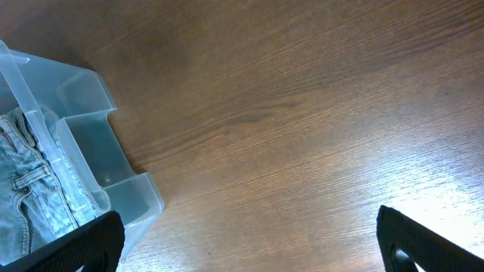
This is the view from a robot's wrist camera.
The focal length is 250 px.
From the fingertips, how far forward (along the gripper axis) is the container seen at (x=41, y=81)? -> 9.0 inches from the fingertips.
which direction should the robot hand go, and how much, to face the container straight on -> 9.7 inches to the left and 0.2 inches up, roughly.
